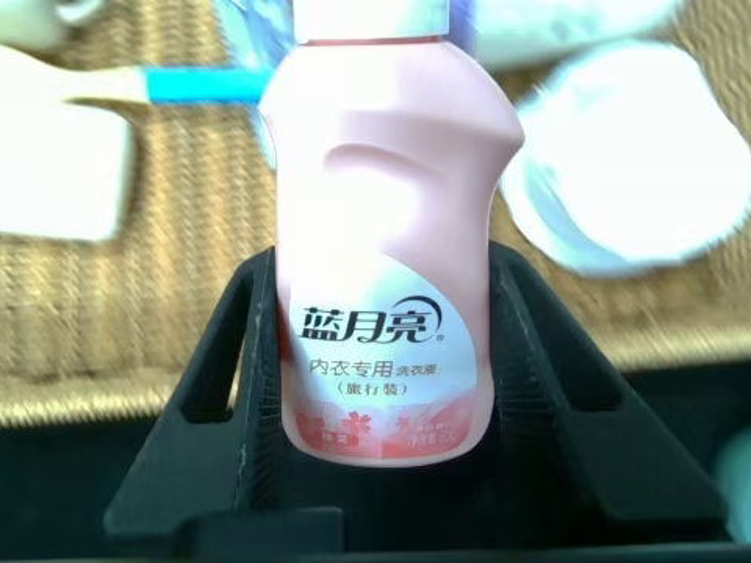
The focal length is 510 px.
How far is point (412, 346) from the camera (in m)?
0.10
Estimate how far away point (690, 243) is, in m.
0.22
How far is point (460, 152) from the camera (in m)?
0.09
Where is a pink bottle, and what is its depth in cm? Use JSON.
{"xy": [396, 132], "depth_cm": 8.7}
